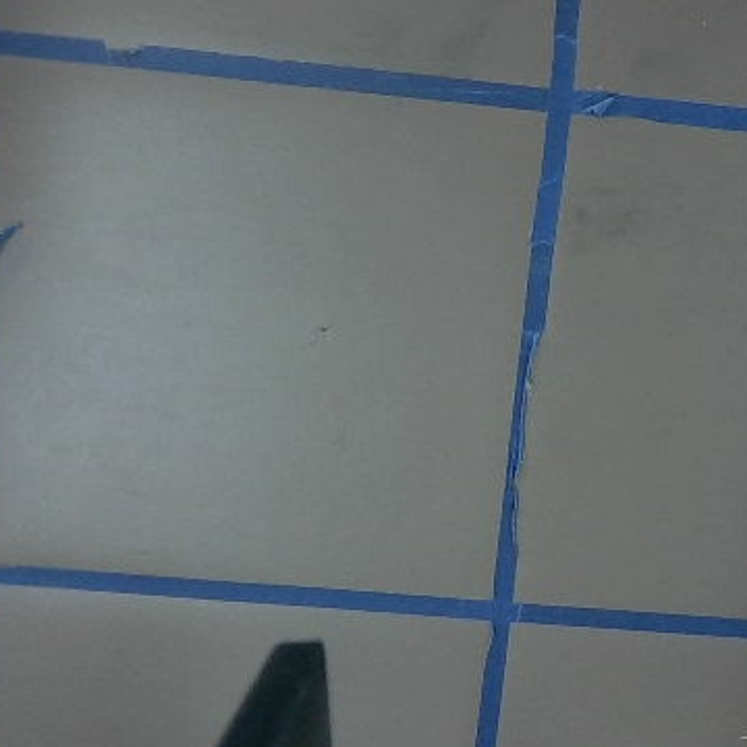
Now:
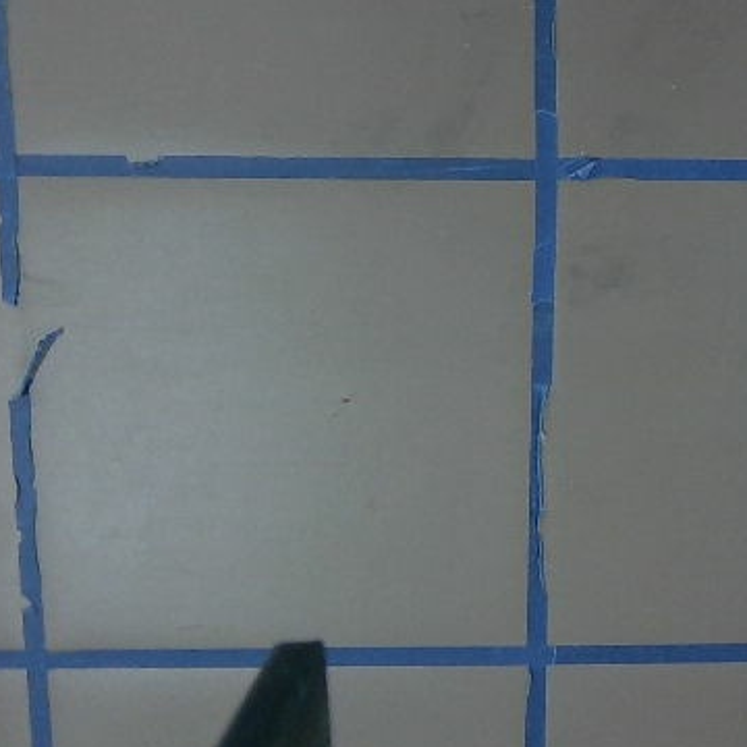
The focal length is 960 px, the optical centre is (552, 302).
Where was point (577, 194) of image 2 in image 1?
[591, 130]
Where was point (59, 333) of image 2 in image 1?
[17, 228]
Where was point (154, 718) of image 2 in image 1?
[94, 643]
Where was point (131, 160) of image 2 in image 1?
[109, 47]
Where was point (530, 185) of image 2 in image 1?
[541, 117]
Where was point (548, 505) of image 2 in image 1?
[528, 458]
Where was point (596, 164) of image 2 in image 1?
[613, 101]
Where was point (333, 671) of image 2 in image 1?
[286, 609]
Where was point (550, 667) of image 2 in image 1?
[514, 624]
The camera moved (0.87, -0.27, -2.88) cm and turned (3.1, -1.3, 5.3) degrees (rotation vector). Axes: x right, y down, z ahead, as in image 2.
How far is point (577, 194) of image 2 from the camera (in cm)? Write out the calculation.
Same point in image 1: (591, 130)
Lens distortion: small
Without the rotation = (591, 130) rotated by (-3.1, 1.3, -5.3) degrees = (599, 179)
Shift in x = 599 - 577 = 22 px
Pixels from centre = 599 - 552 = 47 px
Depth = (focal length * move right - pixels from centre * move ahead) / shift = (960 * 0.87 - 47 * (-2.88)) / 22 = (835.2 - (-135.36)) / 22 = 970.56 / 22 = 44.1 cm
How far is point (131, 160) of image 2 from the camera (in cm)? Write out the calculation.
Same point in image 1: (109, 47)
Lens distortion: small
Without the rotation = (109, 47) rotated by (-3.1, 1.3, -5.3) degrees = (121, 144)
Shift in y = 144 - 160 = -16 px
Pixels from centre = 144 - 302 = -158 px
Depth = (focal length * move down - pixels from centre * move ahead) / shift = (960 * (-0.27) - (-158) * (-2.88)) / (-16) = (-259.2 - 455.04) / (-16) = -714.24 / (-16) = 44.6 cm
